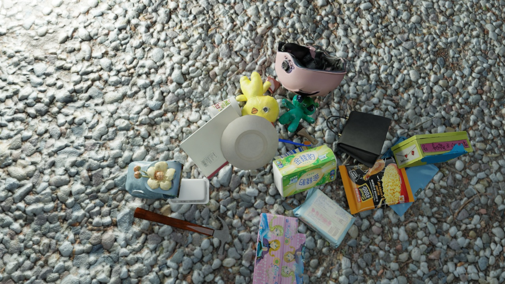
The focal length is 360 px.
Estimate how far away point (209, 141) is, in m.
1.165
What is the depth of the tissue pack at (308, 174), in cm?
117.8
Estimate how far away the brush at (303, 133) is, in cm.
122.3
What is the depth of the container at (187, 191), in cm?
114.2
